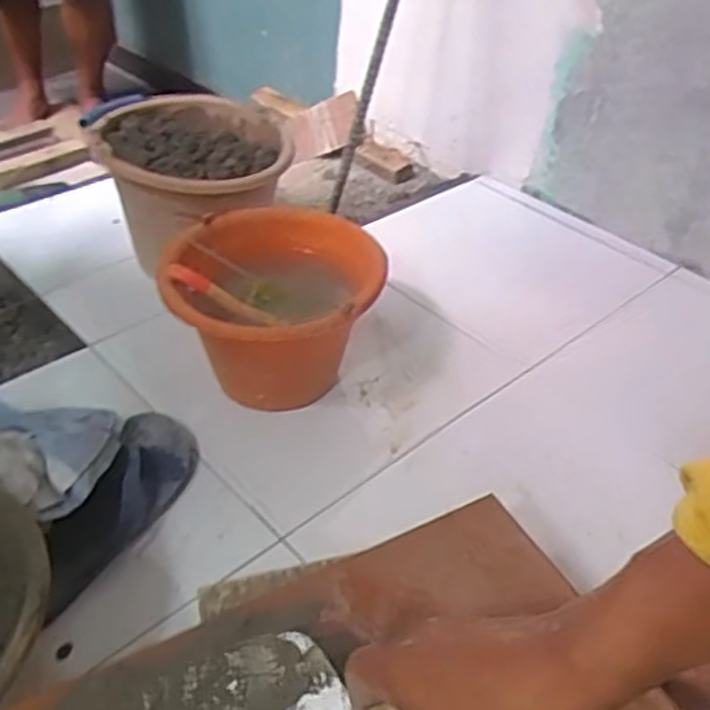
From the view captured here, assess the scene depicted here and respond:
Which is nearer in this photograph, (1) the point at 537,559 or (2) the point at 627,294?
(1) the point at 537,559

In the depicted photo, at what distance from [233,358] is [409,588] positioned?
0.349 metres

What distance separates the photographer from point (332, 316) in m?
0.798

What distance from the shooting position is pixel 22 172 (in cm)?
171.5

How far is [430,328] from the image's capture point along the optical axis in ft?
3.470

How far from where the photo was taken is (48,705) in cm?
48.4

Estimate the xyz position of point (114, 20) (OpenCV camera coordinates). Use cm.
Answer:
(-67.1, -93.2, 212.3)

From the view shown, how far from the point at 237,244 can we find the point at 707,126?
706 millimetres

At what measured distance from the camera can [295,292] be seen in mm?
926

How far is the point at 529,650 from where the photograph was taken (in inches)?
12.99

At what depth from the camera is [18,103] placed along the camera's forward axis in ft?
6.810

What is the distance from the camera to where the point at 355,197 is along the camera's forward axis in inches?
57.76

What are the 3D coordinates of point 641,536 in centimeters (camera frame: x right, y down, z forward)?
(29.6, 18.8, 78.7)

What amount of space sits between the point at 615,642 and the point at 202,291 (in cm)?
64.4

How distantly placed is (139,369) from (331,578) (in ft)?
1.774

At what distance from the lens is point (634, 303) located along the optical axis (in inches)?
44.26

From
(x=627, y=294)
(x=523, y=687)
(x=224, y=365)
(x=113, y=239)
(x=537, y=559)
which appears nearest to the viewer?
(x=523, y=687)

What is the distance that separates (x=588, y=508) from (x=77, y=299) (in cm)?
76.1

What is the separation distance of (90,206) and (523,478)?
83.8cm

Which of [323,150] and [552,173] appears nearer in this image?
[552,173]

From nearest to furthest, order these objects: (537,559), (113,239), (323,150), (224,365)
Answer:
(537,559)
(224,365)
(113,239)
(323,150)

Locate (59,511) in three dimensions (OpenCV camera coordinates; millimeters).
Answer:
(-273, 144, 704)
